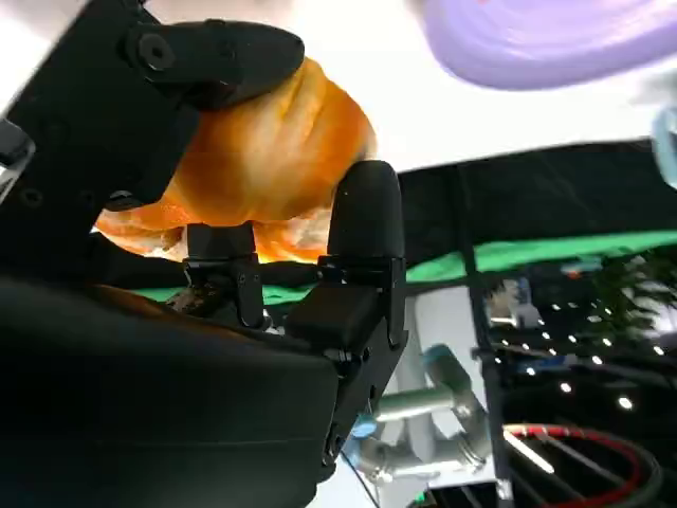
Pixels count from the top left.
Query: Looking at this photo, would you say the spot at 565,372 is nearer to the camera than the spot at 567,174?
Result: Nope
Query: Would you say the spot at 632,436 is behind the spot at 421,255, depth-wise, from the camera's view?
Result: Yep
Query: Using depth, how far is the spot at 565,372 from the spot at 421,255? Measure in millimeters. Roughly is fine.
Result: 3651 mm
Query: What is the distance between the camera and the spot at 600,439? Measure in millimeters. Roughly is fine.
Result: 3392 mm
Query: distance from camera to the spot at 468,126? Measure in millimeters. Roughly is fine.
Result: 350 mm
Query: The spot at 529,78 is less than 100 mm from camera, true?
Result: Nope
